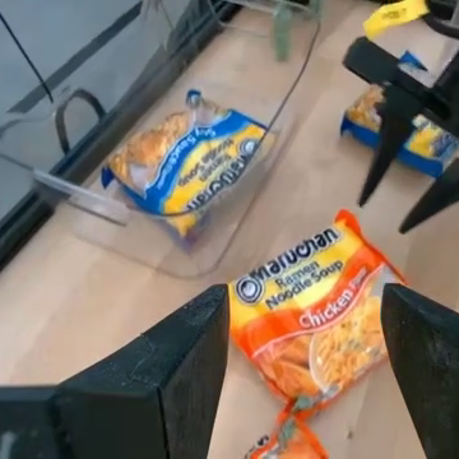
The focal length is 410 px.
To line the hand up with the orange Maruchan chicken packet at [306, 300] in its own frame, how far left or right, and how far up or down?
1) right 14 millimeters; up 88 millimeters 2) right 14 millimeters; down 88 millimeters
2) right 14 millimeters; down 88 millimeters
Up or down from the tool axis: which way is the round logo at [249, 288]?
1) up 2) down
2) down
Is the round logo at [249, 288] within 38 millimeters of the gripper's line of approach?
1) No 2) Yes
1) No
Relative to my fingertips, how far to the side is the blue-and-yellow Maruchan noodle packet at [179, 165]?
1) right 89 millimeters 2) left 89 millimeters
2) left 89 millimeters
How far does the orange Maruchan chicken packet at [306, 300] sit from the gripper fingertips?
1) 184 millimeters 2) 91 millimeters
1) 184 millimeters
